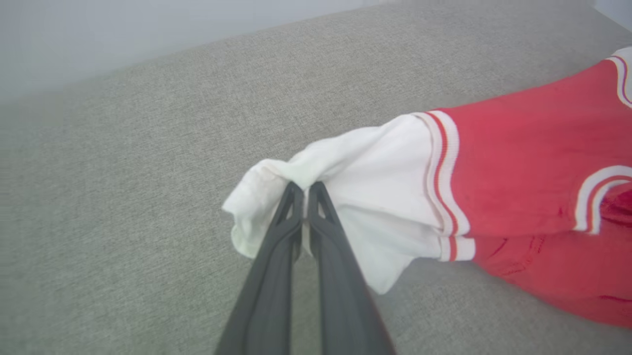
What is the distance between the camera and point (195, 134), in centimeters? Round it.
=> 20 cm
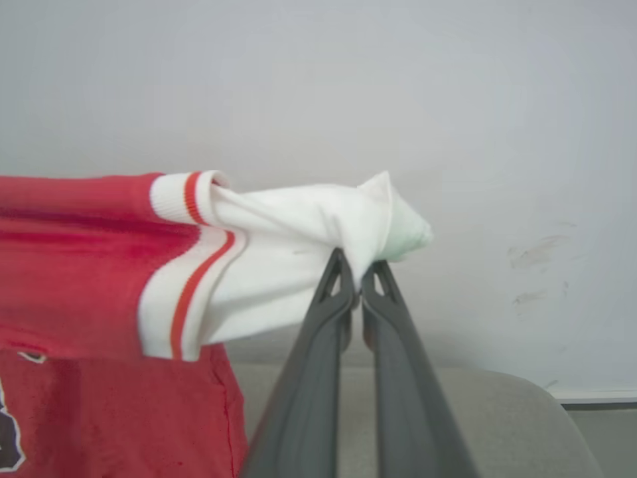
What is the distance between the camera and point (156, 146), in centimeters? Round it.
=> 40 cm
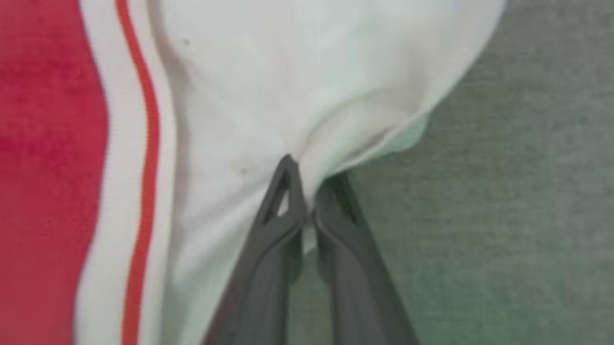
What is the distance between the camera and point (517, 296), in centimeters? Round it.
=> 10 cm
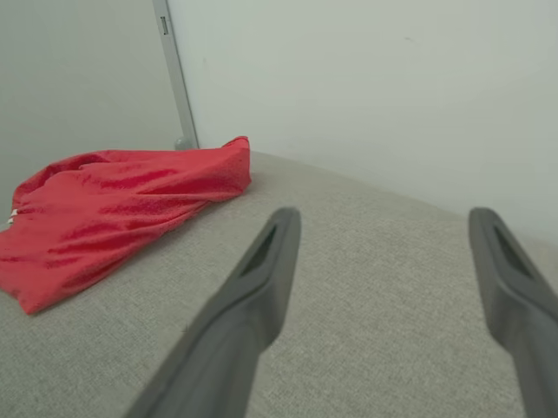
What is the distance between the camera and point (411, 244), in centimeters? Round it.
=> 39 cm
